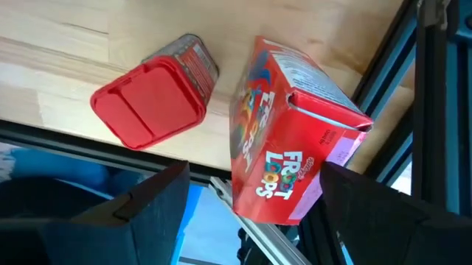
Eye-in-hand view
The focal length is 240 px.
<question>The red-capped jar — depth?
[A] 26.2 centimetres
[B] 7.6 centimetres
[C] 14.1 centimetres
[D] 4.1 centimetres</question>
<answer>[C]</answer>
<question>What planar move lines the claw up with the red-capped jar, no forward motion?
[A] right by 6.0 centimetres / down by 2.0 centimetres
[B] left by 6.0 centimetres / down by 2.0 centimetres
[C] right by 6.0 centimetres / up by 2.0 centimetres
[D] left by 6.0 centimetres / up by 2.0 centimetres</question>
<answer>[D]</answer>
